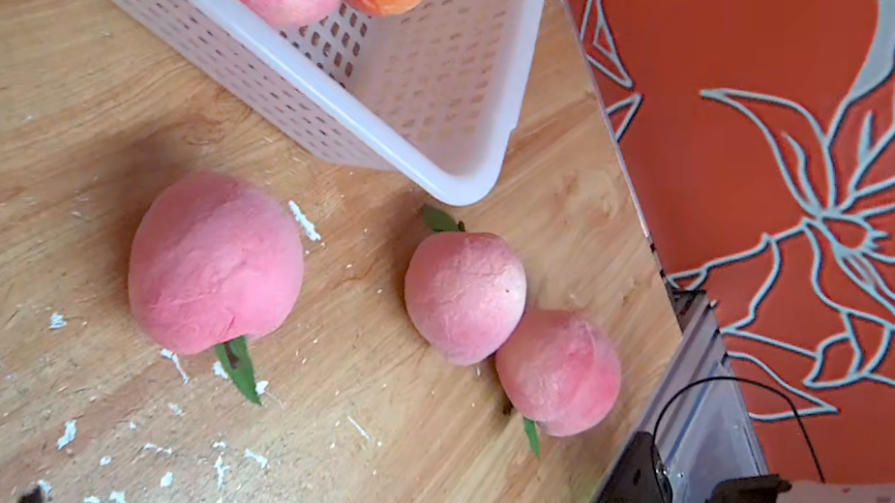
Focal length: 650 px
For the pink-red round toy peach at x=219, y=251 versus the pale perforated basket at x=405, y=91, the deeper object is the pale perforated basket.
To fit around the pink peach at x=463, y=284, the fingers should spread 0.071m.
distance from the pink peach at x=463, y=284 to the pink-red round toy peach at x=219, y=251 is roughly 0.160m
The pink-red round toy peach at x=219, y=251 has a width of 0.073m.
